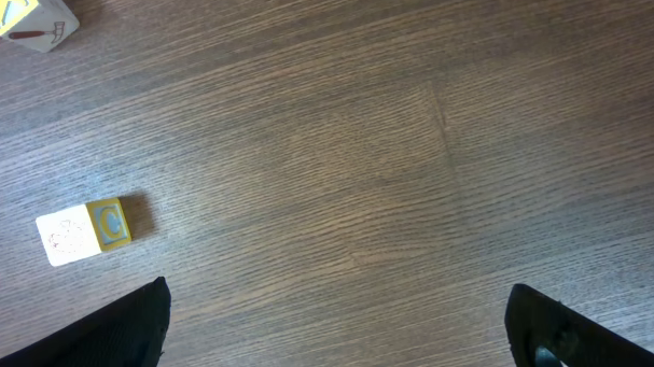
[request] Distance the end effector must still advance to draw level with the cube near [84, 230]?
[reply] Something like 3.5 in.
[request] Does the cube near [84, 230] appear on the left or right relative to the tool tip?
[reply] Left!
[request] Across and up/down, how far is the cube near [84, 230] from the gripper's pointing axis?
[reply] Move the gripper 5.6 in to the left and 1.5 in down.
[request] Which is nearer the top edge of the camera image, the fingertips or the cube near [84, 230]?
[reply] The cube near [84, 230] is nearer the top of the camera image than the fingertips.
